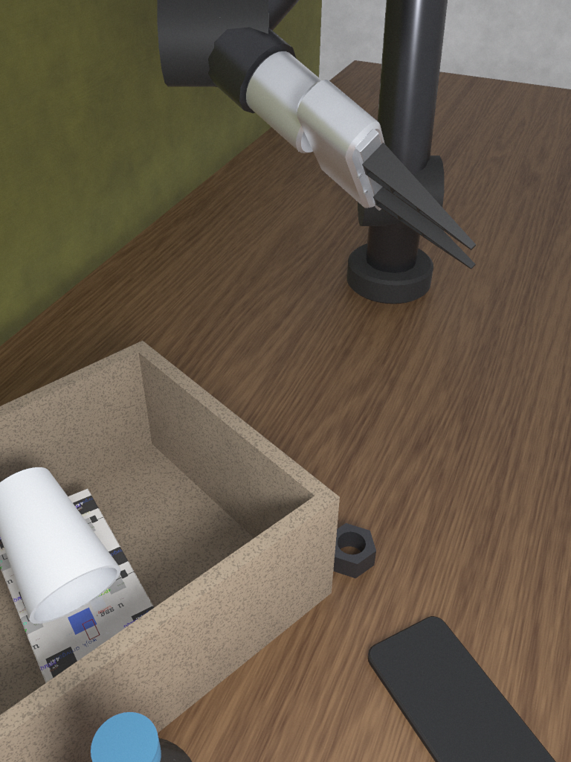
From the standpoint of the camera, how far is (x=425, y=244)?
42.68 inches

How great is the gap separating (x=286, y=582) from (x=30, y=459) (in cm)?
26.0

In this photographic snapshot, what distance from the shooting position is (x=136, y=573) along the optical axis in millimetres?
625

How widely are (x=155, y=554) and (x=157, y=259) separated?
0.521 meters

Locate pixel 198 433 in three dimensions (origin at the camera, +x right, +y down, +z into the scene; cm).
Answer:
(-7.8, 4.7, 65.0)

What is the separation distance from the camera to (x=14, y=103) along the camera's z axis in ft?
3.044

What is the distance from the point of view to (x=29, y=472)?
0.544 meters

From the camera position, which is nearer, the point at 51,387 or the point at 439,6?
the point at 51,387

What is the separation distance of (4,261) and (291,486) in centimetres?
62.1

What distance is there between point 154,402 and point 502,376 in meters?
0.405

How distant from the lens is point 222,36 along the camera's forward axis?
62.3 cm

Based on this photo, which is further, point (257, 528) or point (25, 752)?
point (257, 528)

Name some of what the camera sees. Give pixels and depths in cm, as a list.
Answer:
- nut (358,542): 64.5 cm

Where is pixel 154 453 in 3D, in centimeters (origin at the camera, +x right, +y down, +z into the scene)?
(-13.2, 7.3, 73.6)

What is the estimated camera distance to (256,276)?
1.008m

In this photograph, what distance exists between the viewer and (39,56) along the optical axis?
946mm

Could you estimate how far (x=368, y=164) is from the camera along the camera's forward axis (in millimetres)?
565

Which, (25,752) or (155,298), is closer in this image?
(25,752)
